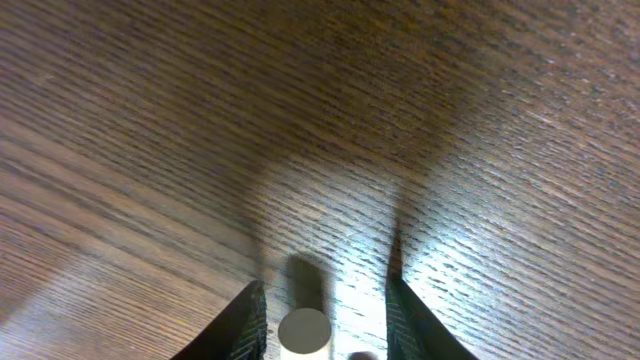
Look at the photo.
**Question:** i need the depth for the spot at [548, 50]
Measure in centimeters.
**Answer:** 6.4cm

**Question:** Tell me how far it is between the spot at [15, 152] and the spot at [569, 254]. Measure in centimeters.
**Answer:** 15.4cm

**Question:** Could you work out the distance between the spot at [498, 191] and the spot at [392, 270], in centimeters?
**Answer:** 3.5cm

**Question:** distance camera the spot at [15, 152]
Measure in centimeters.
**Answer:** 9.2cm

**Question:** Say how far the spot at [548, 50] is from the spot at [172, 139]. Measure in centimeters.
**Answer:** 8.7cm

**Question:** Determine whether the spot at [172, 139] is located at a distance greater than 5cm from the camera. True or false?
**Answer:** true

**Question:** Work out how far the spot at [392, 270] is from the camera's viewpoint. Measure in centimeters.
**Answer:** 9.2cm

